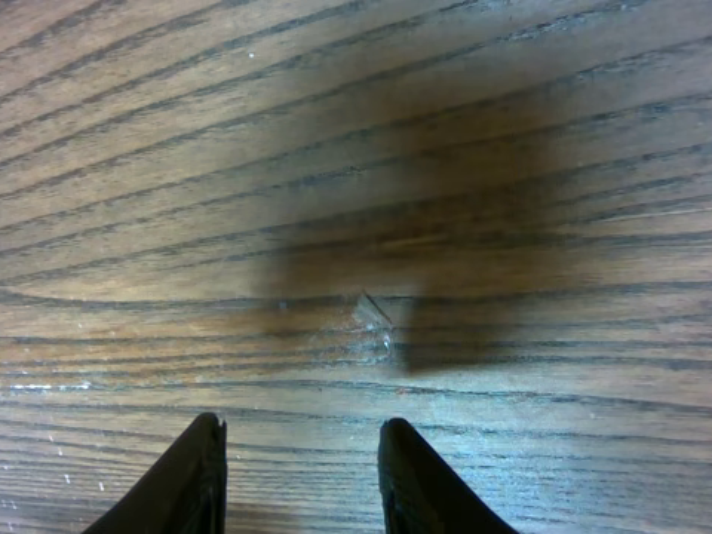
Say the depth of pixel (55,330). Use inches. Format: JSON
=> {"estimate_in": 4.9}
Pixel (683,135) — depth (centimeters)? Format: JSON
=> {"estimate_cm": 8.5}
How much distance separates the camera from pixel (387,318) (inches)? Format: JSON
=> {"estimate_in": 4.2}
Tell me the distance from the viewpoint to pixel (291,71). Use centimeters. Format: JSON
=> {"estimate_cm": 9.3}
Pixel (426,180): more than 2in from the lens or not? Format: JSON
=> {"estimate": true}
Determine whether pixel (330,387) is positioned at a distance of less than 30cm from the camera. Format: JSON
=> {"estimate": true}
